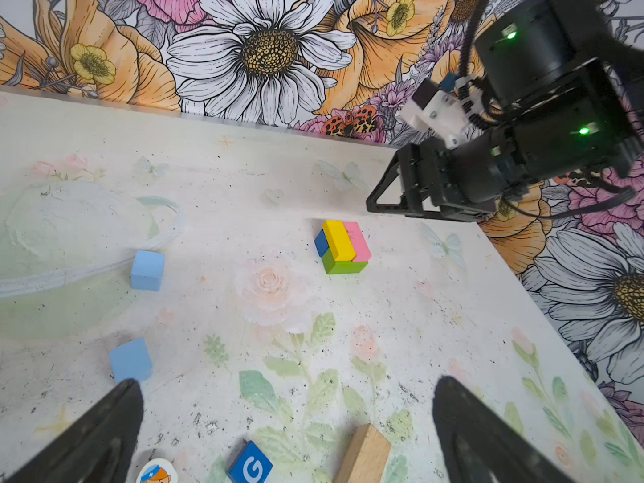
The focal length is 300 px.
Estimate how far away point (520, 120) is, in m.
0.249
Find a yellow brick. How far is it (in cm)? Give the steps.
Location: (340, 245)
Edges: (329, 220), (346, 260)
Size in the image = sqrt((346 - 329)^2 + (260 - 220)^2) = 43 px
Physical size: about 6.5 cm
Distance = focal length * physical size / size in the image = 300 * 6.5 / 43 = 45.3 cm
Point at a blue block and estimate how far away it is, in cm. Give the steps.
Location: (248, 472)
Edges: (235, 460), (264, 481)
Size in the image = sqrt((264 - 235)^2 + (481 - 460)^2) = 36 px
Physical size: about 3.1 cm
Distance = focal length * physical size / size in the image = 300 * 3.1 / 36 = 25.8 cm
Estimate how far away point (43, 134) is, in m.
0.416
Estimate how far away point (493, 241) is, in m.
0.760
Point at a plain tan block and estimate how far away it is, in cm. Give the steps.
Location: (364, 463)
Edges: (343, 458), (383, 471)
Size in the image = sqrt((383 - 343)^2 + (471 - 458)^2) = 42 px
Physical size: about 3.9 cm
Distance = focal length * physical size / size in the image = 300 * 3.9 / 42 = 27.9 cm
